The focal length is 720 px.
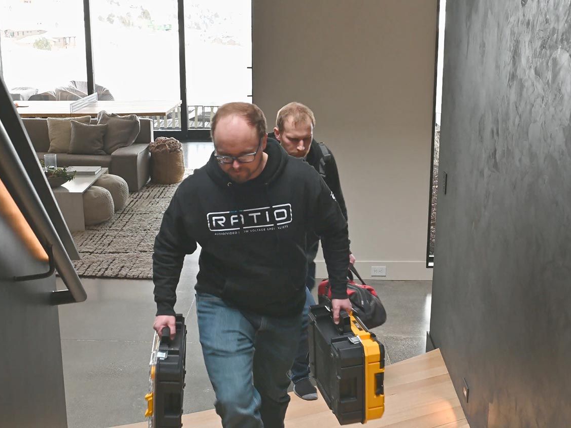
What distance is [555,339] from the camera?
2.18 metres

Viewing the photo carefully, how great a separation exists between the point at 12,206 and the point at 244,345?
35.9 inches

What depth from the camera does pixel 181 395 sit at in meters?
2.26

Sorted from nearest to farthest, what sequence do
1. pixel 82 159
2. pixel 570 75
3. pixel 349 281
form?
pixel 570 75, pixel 349 281, pixel 82 159

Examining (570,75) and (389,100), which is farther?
(389,100)

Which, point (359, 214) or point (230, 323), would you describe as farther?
point (359, 214)

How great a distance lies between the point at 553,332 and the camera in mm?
2195

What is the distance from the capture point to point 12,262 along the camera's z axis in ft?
7.06

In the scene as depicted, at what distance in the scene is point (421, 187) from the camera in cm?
590

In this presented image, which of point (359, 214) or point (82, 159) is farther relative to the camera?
point (82, 159)

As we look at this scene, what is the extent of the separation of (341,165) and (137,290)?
1.94 metres

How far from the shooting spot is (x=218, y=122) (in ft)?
7.61

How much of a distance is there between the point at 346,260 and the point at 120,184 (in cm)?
598

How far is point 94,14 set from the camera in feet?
42.7

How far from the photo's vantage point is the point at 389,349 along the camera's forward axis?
4.67 m

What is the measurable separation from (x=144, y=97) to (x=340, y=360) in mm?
11350

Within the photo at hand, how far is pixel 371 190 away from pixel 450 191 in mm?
2088

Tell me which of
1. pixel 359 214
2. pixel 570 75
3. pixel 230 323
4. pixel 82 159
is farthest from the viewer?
pixel 82 159

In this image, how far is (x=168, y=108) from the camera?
37.3ft

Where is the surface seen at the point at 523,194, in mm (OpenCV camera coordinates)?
(834, -69, 2550)

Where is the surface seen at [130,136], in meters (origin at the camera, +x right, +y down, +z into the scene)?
(-2.05, -1.03, 9.44)

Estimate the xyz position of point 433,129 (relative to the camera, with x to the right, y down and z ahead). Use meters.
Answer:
(1.17, -0.68, 5.75)

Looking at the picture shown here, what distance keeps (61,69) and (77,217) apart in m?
6.72
